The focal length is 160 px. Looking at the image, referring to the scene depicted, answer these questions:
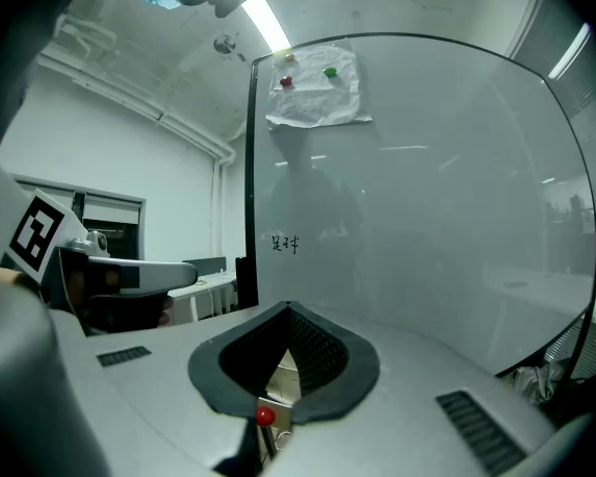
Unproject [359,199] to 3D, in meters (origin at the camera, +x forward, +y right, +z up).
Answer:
(0.234, 0.097, 0.060)

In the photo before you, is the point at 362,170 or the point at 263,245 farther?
the point at 263,245

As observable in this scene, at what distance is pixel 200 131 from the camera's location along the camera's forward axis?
69.40 inches

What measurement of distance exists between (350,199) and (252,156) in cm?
20.7

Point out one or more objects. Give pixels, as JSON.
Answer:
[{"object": "red magnet", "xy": [265, 415]}]

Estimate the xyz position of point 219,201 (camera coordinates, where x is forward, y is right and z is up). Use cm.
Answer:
(251.1, -136.3, 64.0)

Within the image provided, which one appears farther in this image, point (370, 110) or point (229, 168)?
point (229, 168)

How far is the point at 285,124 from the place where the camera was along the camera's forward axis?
0.263 metres

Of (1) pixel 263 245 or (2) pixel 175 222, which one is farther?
(2) pixel 175 222

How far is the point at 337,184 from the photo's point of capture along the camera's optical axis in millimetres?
243

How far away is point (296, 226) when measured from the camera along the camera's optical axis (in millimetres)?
261

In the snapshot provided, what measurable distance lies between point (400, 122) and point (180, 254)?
248.5cm

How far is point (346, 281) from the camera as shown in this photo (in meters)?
0.241

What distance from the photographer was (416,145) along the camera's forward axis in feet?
0.673

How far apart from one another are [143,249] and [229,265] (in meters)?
1.379

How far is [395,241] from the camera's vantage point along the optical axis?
0.221 metres

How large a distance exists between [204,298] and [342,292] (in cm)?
253.4

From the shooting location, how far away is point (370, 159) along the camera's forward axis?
0.746ft
